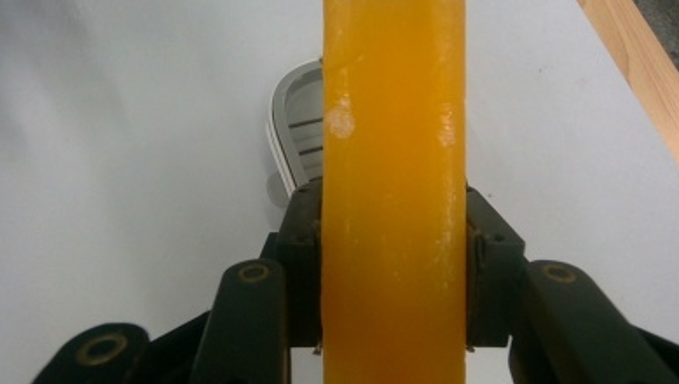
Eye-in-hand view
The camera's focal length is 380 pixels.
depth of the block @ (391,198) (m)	0.08
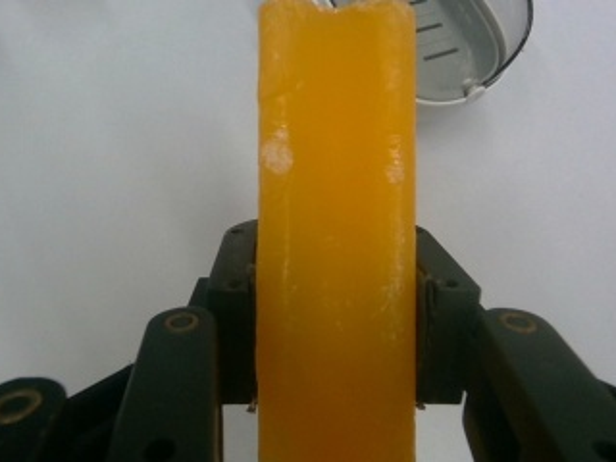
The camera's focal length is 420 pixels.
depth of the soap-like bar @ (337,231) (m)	0.08
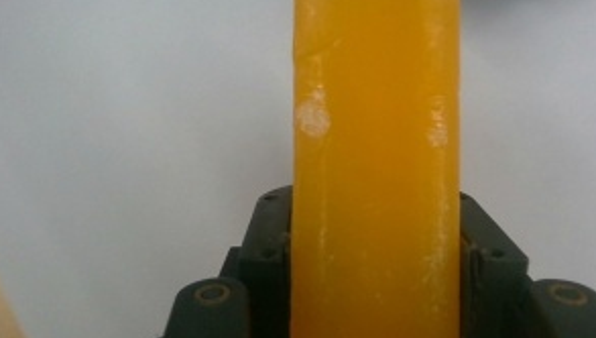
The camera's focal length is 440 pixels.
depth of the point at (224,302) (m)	0.07
